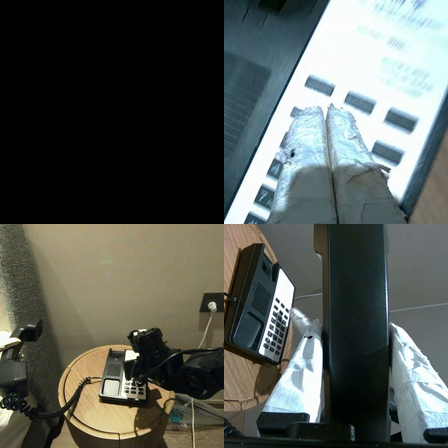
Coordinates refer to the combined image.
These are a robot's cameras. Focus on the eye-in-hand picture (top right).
Q: Please verify whether the lens is less than 190 millimeters from the surface at [368, 142]. (Y/N)
A: Y
Q: Under 63 millimeters from the camera, the keys at [358, 103]? (Y/N)
A: N
Q: Give me the range from the camera to the surface at [386, 30]. (Unit: millimeters) Use a full sentence.
A: The surface at [386, 30] appears at a camera distance of 169 millimeters.
Q: Guess how far the surface at [243, 123] is from the lens. (Unit: millimeters) Use a full sentence.
A: From the viewpoint of this photo, the surface at [243, 123] is 152 millimeters away.
Q: Please estimate how far the keys at [358, 103] lies from the surface at [282, 133]. (Unit: millimeters) Use a full sentence.
A: The direct distance between the keys at [358, 103] and the surface at [282, 133] works out to 41 millimeters.
Q: how far away is the surface at [421, 101] from the surface at [386, 30]
(Unit: millimeters) Reply in plain English.
A: Straight-line distance, the surface at [386, 30] to the surface at [421, 101]: 43 millimeters.
